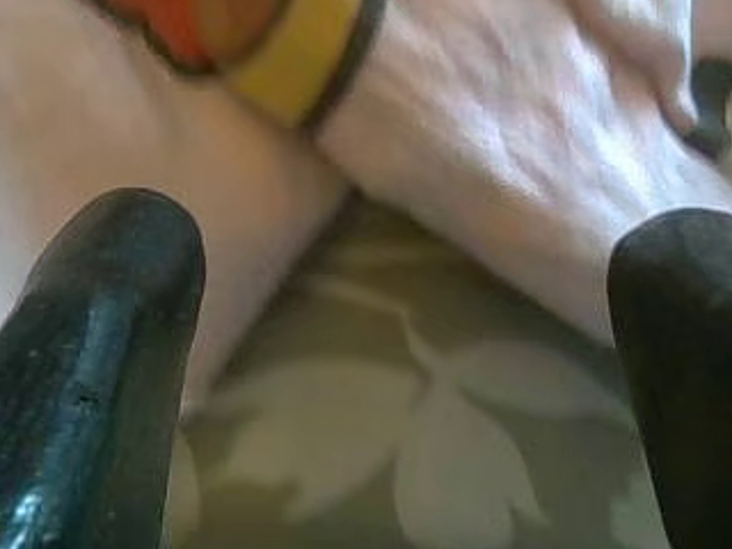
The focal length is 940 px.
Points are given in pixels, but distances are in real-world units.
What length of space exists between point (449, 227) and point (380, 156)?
0.017 meters

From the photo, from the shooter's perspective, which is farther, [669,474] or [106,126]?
[106,126]

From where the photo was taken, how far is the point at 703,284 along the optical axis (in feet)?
0.276

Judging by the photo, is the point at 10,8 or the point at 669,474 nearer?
the point at 669,474

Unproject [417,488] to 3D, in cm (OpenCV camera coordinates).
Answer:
(1.1, 4.5, 20.1)

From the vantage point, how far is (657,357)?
9.5cm

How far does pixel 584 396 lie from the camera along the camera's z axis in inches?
7.56

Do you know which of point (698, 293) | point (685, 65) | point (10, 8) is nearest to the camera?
point (698, 293)

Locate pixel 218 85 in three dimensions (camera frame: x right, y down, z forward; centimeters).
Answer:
(-2.5, -3.2, 15.6)

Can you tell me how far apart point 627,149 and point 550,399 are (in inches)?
2.31

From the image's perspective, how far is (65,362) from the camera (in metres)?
0.067

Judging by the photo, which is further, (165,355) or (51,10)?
(51,10)

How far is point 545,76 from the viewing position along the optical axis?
0.150 meters

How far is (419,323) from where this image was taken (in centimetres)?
18.9

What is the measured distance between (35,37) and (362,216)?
0.071 m

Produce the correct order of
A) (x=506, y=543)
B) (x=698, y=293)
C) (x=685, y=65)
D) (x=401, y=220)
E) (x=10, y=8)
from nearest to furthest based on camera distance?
(x=698, y=293), (x=10, y=8), (x=685, y=65), (x=401, y=220), (x=506, y=543)

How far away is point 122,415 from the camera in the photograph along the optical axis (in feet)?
0.224

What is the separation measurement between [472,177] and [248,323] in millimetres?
51

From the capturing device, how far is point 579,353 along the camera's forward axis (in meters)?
0.188

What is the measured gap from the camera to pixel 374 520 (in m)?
0.204

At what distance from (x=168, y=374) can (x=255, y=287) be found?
0.250 ft

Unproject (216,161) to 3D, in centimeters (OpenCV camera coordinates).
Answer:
(-2.5, -1.9, 15.6)

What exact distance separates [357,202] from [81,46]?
0.204 feet
